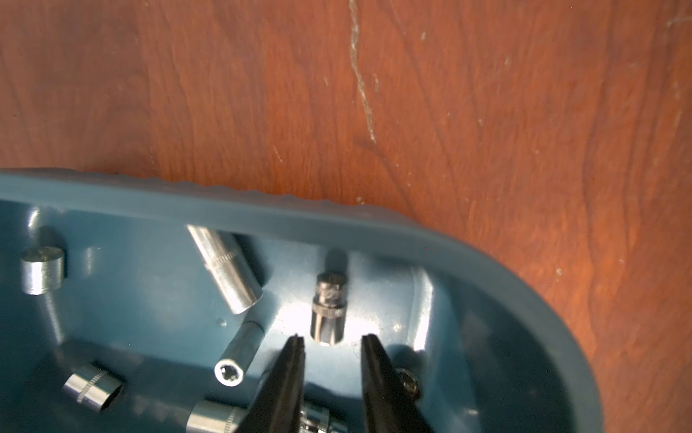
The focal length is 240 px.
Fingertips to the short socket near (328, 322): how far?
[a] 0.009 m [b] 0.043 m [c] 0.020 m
c
